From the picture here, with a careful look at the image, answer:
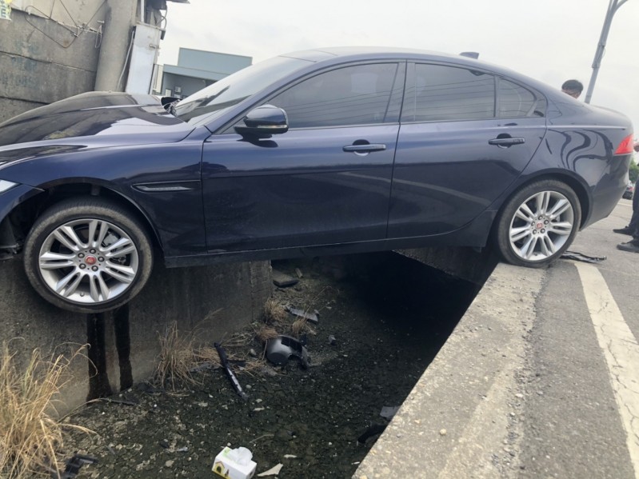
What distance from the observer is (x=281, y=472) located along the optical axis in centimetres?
338

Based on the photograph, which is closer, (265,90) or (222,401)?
(265,90)

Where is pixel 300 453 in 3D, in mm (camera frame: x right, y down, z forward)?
(-138, 1546, 3594)

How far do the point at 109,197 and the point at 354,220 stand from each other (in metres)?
1.65

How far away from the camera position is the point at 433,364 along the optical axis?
281cm

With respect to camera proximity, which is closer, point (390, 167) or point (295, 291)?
point (390, 167)

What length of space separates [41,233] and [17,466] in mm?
1437

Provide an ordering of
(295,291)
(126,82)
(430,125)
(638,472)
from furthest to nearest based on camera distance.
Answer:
1. (126,82)
2. (295,291)
3. (430,125)
4. (638,472)

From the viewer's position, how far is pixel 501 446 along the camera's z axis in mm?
2208

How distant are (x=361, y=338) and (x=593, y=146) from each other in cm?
294

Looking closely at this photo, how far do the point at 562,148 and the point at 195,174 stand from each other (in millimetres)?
2937

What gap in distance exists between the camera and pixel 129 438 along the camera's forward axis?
11.6ft

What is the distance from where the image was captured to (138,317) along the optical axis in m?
4.04

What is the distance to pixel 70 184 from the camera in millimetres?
3018

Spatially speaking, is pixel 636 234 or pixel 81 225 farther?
pixel 636 234

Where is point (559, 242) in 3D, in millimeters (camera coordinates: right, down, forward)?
(2105, 28, 4373)

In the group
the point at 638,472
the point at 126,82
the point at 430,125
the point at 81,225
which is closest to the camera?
the point at 638,472

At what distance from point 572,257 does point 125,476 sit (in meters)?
4.50

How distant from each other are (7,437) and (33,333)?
2.28ft

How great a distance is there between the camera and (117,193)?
3067 millimetres

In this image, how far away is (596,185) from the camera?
13.9 feet

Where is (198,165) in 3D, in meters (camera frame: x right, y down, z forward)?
(-0.77, -0.47, 3.16)

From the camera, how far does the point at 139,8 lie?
10.1 metres
